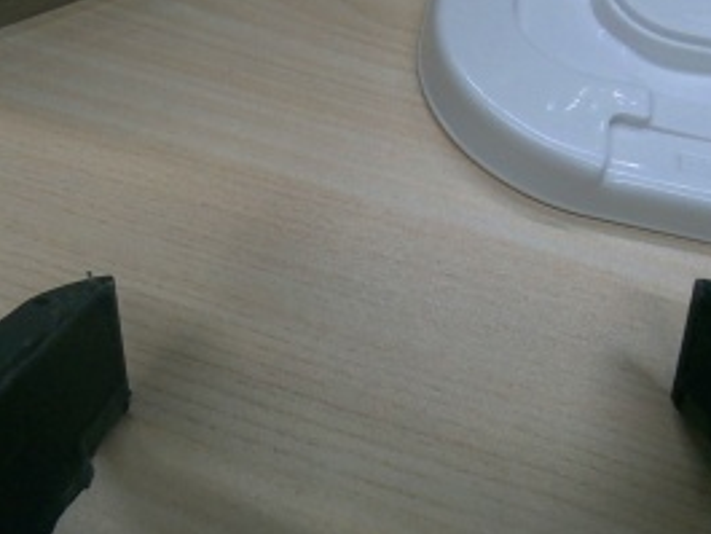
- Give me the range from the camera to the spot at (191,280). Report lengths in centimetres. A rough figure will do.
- About 11 centimetres.
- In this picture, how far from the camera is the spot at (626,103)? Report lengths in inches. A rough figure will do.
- About 4 inches.
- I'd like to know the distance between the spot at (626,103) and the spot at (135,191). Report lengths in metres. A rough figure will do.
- About 0.10 metres.
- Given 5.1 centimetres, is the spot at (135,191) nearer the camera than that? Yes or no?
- No.
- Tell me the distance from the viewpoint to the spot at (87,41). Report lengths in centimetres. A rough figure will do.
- About 13 centimetres.
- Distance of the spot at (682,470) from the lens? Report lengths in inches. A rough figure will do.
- About 4 inches.
